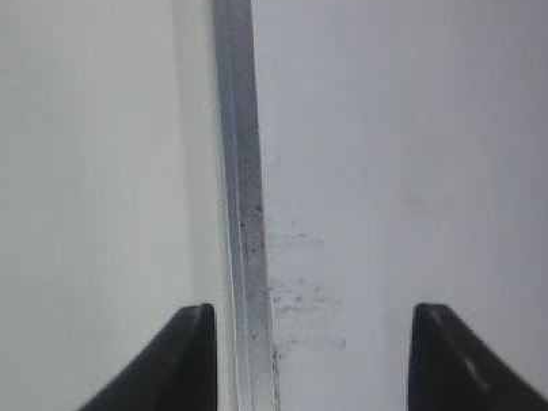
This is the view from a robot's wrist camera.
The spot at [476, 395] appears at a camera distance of 9 centimetres.
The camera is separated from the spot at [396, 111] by 31 centimetres.
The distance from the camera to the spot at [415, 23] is 30 centimetres.
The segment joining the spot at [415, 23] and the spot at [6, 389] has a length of 24 centimetres.
